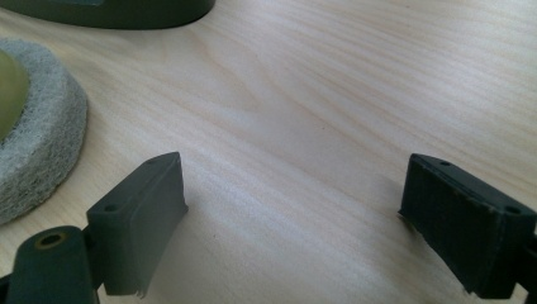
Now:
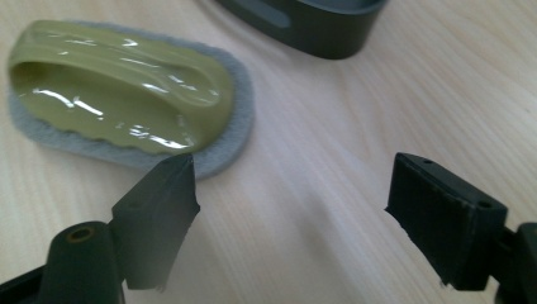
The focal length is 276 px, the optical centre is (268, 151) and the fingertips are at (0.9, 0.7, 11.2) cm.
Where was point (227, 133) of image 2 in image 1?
[20, 128]
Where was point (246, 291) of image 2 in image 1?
out of view
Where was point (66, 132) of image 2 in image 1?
out of view
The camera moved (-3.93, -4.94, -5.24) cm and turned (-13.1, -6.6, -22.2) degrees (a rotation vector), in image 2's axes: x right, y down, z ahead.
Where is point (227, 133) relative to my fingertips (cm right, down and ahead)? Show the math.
In image 1: (20, 128)
Lens distortion: small
Without the rotation = (20, 128) rotated by (13.1, 6.6, 22.2) degrees = (92, -19)
Parallax in y = -19 - 133 = -152 px
Pixels from centre = -19 - 151 = -170 px
Depth = (focal length * move down - pixels from centre * move ahead) / parallax = (276 * (-4.94) - (-170) * (-5.24)) / (-152) = (-1363.44 - 890.8) / (-152) = -2254.24 / (-152) = 14.8 cm
Right of the camera = (x - centre x) * depth / focal length = (227 - 268) * 14.8 / 276 = -2.2 cm
Down from the camera = (y - centre y) * depth / focal length = (133 - 151) * 14.8 / 276 = -1.0 cm
Offset = (right, down, depth) - fingertips = (-2.2, -1.0, 14.8) - (0.9, 0.7, 11.2) = (-3.1, -1.7, 3.6) cm
If I closed now, would that point be between the fingertips? no
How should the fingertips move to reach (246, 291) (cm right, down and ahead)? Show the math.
In image 1: out of view, so can't triangulate
Estimated depth: about 14.6 cm
Right of the camera = (x - centre x) * depth / focal length = (246 - 268) * 14.6 / 276 = -1.2 cm
Down from the camera = (y - centre y) * depth / focal length = (291 - 151) * 14.6 / 276 = 7.4 cm
Offset = (right, down, depth) - fingertips = (-1.2, 7.4, 14.6) - (0.9, 0.7, 11.2) = (-2.1, 6.7, 3.4) cm
If I closed now, would that point be between the fingertips? no
